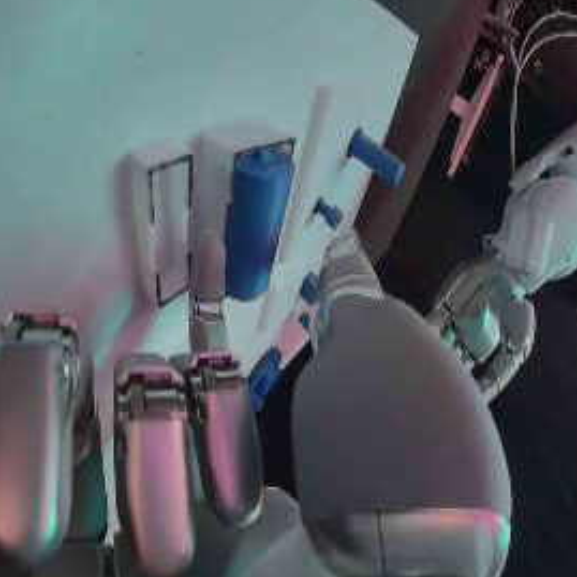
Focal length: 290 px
Judging by the image, how wide do you think the cylinder is, in centimeters?
Answer: Width-wise, the cylinder comes in at 2.4 cm.
